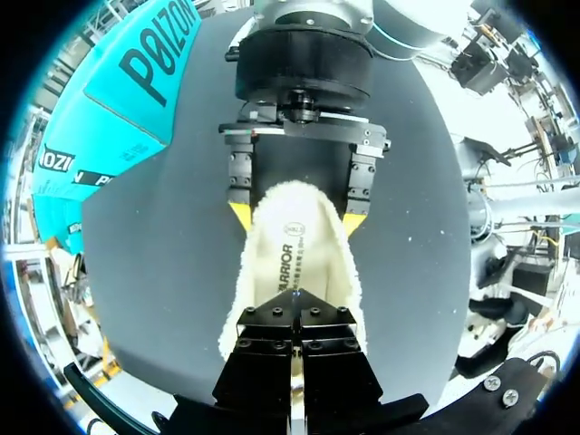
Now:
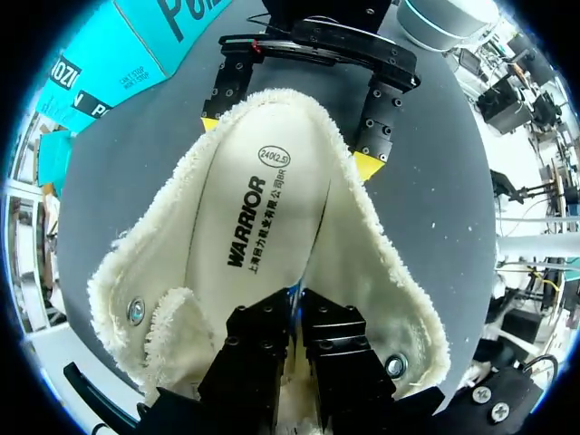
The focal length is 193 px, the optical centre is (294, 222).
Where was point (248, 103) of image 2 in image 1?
[270, 198]
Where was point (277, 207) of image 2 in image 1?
[302, 262]
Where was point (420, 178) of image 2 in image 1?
[399, 206]
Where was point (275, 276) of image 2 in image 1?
hidden
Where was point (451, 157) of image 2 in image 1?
[425, 176]
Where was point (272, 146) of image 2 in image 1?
[292, 222]
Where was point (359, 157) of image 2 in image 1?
[347, 217]
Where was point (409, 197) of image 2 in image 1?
[390, 224]
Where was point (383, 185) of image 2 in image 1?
[370, 221]
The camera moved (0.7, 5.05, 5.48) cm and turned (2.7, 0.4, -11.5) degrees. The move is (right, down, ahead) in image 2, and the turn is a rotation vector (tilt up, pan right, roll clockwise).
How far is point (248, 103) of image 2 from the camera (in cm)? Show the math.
Same point in image 1: (270, 198)
Lens distortion: too large to triangulate
Depth ≈ 8.7 cm
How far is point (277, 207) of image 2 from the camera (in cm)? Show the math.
Same point in image 1: (302, 262)
Lens distortion: small
Without the rotation = (302, 262) rotated by (-2.7, -0.4, 11.5) degrees = (292, 272)
Parallax in y = 272 − 207 = 65 px
Pixels from centre = 272 − 222 = 50 px
Depth = (focal length × move down − pixels from centre × move ahead) ÷ parallax = (193 × 5.05 − 50 × 5.48) ÷ 65 = (974.65 − 274) ÷ 65 = 700.65 ÷ 65 = 10.8 cm
